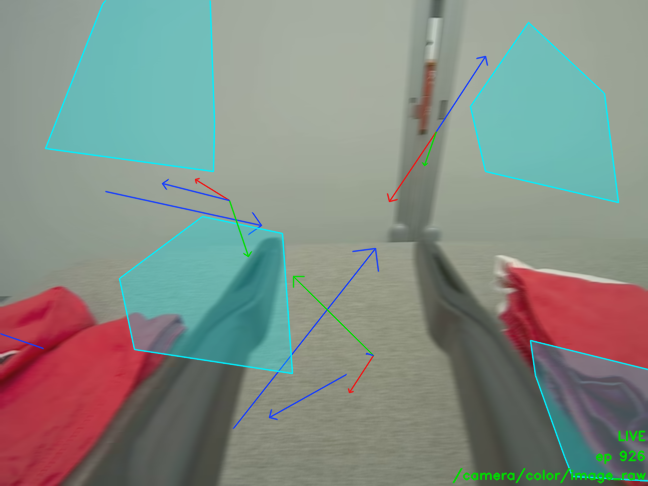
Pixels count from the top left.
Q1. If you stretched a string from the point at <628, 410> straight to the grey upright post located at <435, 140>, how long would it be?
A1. Straight line: 55.3 centimetres.

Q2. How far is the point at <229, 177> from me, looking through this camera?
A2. Around 66.5 centimetres.

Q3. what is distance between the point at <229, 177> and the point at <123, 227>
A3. I'd say 26.5 centimetres.

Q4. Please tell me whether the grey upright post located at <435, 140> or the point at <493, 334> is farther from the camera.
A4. I'd go with the grey upright post located at <435, 140>.

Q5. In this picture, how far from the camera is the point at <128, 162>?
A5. Estimated at 64.9 centimetres.

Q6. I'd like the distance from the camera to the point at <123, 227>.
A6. Estimated at 72.0 centimetres.

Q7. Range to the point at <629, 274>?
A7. 33.2 centimetres, roughly.

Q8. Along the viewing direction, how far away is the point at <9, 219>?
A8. Somewhere near 70.7 centimetres.

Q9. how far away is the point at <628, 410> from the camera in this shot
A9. 14.6 centimetres, roughly.

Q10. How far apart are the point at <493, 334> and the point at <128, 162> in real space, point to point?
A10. Just about 73.6 centimetres.

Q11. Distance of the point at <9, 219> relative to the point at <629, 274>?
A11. Straight line: 107.2 centimetres.

